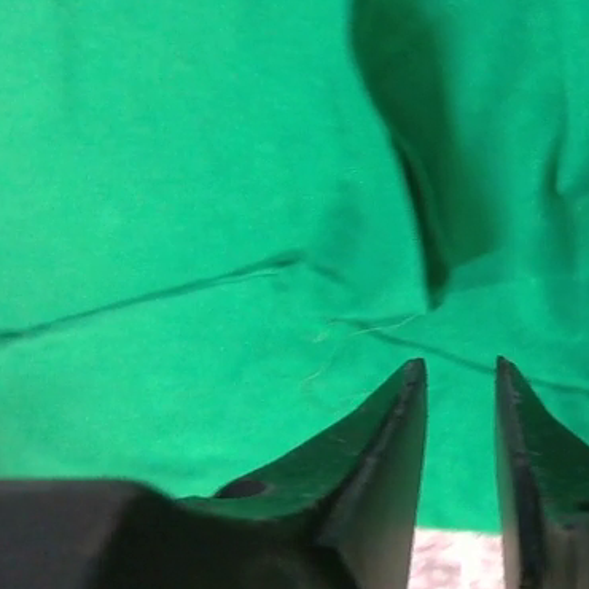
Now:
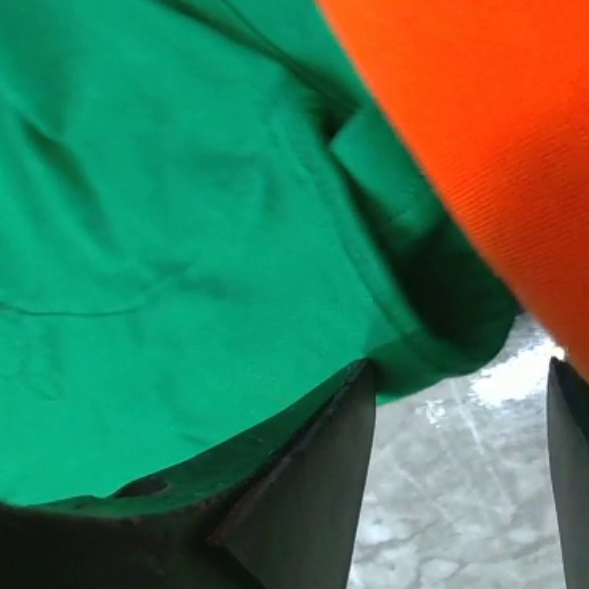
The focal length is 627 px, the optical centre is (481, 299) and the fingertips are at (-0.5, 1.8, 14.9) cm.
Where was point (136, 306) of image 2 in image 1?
[575, 387]
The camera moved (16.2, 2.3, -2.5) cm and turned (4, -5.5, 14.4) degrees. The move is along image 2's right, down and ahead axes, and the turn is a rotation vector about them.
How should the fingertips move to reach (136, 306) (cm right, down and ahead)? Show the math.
Match in image 1: (575, 387)
Lens distortion: small
Corrected for the turn = (575, 387) rotated by (-4, 5.5, -14.4) degrees = (664, 399)
Shift in x = 664 − 136 = 528 px
Pixels from centre = 664 − 481 = 183 px
Depth = (focal length × move right − pixels from centre × move ahead) / shift = (627 × 16.2 − 183 × (-2.5)) / 528 = (10157.4 − (-457.5)) / 528 = 10614.9 / 528 = 20.1 cm
Right of the camera = (x − centre x) × depth / focal length = (136 − 481) × 20.1 / 627 = -11.1 cm
Down from the camera = (y − centre y) × depth / focal length = (306 − 299) × 20.1 / 627 = 0.2 cm
Offset = (right, down, depth) − fingertips = (-11.1, 0.2, 20.1) − (-0.5, 1.8, 14.9) = (-10.6, -1.6, 5.2) cm
Between the fingers? no
